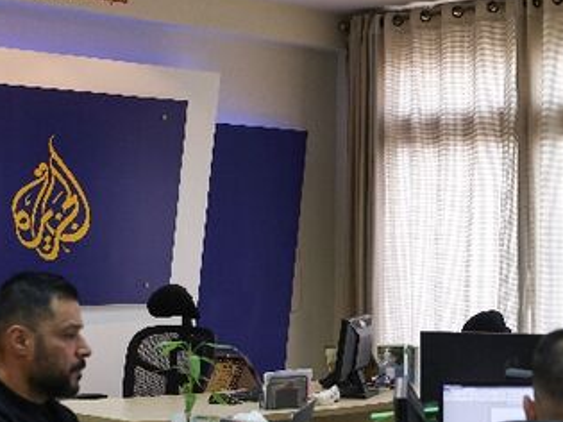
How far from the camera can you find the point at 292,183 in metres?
9.58

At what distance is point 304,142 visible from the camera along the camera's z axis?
31.7 ft

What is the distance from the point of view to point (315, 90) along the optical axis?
9.83 m

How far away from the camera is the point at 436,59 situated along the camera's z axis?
29.7 ft

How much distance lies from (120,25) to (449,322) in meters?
2.61

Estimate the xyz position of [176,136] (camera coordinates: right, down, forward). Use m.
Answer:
(-0.61, -0.42, 8.65)

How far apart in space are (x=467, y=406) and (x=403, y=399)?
0.66 ft

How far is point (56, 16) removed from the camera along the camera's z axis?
27.4 ft

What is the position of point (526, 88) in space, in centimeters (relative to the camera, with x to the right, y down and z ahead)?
(140, -70, 853)

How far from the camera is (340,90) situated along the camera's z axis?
9.94 meters

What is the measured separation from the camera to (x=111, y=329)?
8299 mm

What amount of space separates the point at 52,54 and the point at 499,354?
4034 millimetres

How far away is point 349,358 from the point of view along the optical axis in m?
6.92

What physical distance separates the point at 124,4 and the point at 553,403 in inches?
243

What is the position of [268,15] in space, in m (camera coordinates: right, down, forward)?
(-0.08, -1.20, 9.23)

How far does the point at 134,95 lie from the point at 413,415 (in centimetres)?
497

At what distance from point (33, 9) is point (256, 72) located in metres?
1.73

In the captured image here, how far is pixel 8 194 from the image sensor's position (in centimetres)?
784
